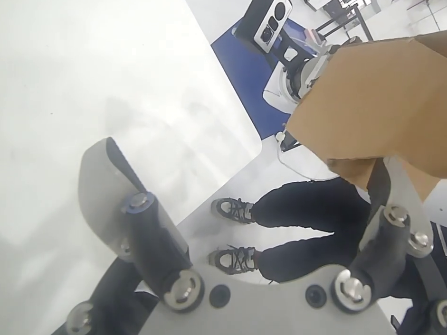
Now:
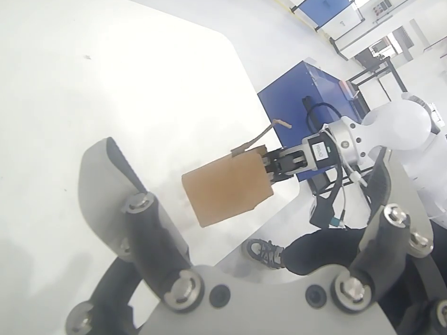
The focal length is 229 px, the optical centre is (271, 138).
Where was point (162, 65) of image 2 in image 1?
[76, 2]
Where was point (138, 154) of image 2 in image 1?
[48, 116]
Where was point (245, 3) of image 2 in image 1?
out of view
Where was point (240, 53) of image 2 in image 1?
[195, 0]
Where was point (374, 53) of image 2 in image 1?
[343, 4]
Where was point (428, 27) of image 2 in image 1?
out of view
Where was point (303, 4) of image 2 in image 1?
out of view
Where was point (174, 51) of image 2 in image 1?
out of view
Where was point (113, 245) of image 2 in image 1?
on the gripper
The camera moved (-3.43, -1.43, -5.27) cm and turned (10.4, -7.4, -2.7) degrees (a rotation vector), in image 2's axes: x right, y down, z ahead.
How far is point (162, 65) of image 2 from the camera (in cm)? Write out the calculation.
Match in image 1: (76, 2)
Lens distortion: too large to triangulate
Estimated depth: about 50.1 cm
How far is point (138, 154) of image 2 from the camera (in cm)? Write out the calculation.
Match in image 1: (48, 116)
Lens distortion: too large to triangulate
Estimated depth: about 37.5 cm
